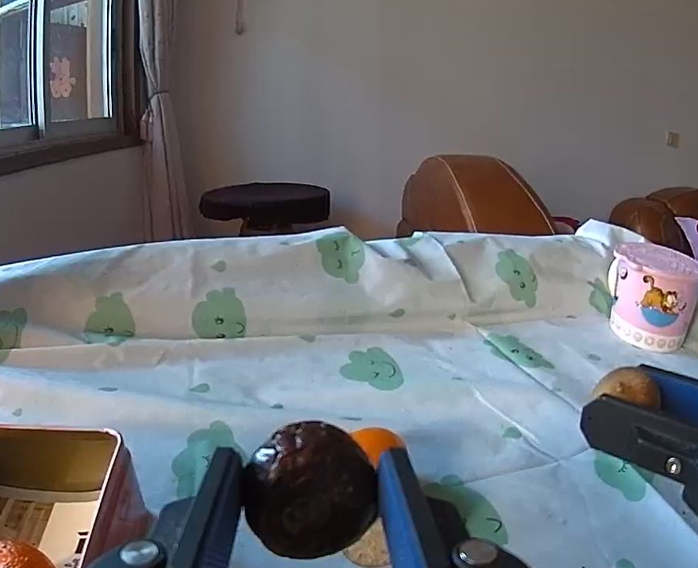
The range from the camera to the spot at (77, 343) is 331mm.
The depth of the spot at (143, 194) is 2187mm.
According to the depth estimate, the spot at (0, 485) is 189mm from the camera.
